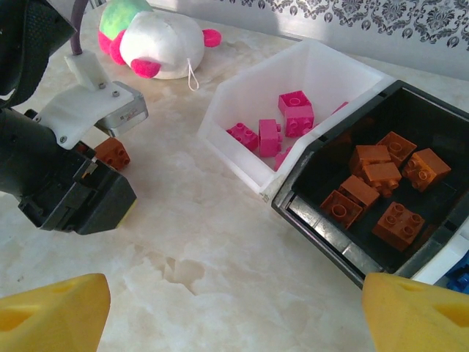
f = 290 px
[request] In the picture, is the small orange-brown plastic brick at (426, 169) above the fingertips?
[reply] yes
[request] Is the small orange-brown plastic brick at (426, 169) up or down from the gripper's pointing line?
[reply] down
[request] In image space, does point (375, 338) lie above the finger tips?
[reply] no
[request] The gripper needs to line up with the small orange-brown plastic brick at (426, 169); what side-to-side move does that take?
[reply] right by 0.191 m
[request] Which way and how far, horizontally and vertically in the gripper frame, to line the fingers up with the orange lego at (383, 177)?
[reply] right by 0.144 m, down by 0.047 m
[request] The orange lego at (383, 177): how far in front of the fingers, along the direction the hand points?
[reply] 0.180 m
